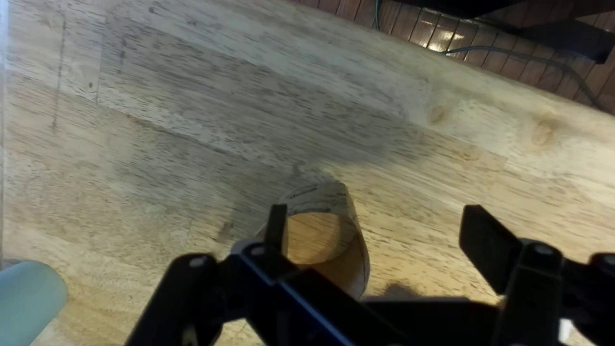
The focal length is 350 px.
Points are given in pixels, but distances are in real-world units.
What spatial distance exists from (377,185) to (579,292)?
14.1cm

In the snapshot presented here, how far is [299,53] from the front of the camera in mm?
224

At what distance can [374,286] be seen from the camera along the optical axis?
27.0 centimetres

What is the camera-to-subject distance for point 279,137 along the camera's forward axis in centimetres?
24.3

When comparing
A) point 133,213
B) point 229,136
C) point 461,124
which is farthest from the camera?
point 133,213

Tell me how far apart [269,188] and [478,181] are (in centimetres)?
14.3

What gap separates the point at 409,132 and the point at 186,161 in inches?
6.25

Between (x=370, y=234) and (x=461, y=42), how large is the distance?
37.72 inches

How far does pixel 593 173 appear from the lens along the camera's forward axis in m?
0.222

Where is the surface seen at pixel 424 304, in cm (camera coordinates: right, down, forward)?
(3.1, 3.5, 9.5)

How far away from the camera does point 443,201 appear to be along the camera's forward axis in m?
0.241

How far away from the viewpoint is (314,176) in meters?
0.249

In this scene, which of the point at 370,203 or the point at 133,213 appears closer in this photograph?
the point at 370,203

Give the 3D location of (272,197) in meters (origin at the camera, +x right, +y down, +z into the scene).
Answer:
(-0.028, 0.016, 0.258)

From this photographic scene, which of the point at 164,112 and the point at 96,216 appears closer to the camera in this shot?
the point at 164,112

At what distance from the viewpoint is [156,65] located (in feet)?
0.782

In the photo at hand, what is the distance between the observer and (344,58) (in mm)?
221

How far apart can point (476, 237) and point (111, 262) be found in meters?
0.284

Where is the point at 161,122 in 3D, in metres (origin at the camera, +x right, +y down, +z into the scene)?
(-0.106, -0.038, 0.251)

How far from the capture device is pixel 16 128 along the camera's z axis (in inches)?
10.51

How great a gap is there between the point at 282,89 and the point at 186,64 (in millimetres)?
67

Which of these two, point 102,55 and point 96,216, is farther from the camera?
point 96,216

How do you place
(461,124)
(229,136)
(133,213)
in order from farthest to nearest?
(133,213)
(229,136)
(461,124)
